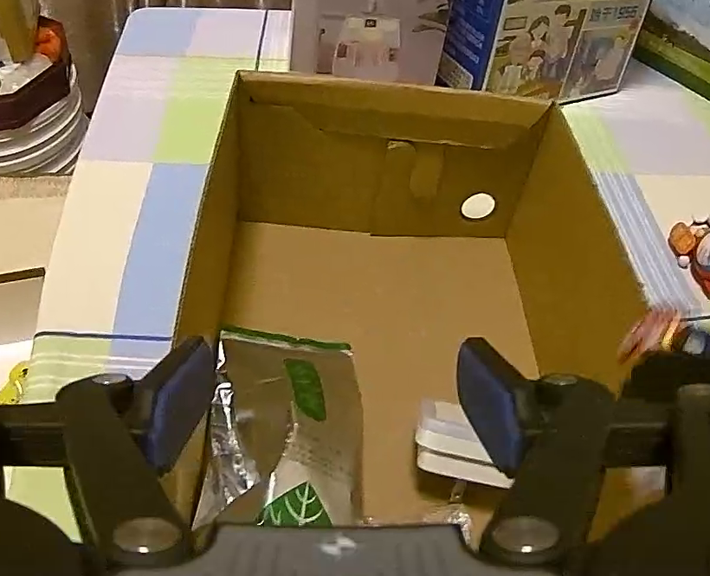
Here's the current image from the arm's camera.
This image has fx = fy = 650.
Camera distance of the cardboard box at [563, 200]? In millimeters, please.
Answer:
Judging by eye, the cardboard box at [563, 200] is 385 mm from the camera.
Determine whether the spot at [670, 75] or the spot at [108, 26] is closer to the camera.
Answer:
Weighing the spot at [670, 75] against the spot at [108, 26] for camera distance, the nearer is the spot at [670, 75].
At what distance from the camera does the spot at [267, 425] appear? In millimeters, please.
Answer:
The z-distance from the camera to the spot at [267, 425] is 316 mm.
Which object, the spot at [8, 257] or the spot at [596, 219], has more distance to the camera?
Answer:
Of the pair the spot at [8, 257] and the spot at [596, 219], the one farther out is the spot at [8, 257].
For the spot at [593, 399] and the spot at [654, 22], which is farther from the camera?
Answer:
Comparing the spot at [593, 399] with the spot at [654, 22], the object at greater depth is the spot at [654, 22].
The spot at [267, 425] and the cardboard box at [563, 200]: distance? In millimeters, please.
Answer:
The vector from the spot at [267, 425] to the cardboard box at [563, 200] has a length of 222 mm.
